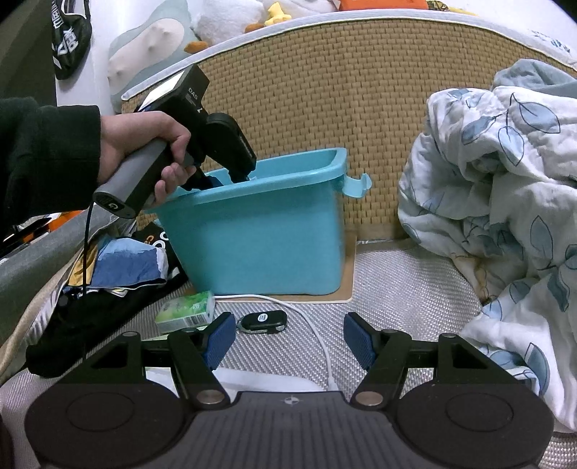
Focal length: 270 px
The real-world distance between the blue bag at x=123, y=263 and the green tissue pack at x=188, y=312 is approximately 205 mm.
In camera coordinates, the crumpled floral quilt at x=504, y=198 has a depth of 171 mm.
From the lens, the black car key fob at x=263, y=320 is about 288 mm away.
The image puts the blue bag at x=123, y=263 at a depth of 411 mm.
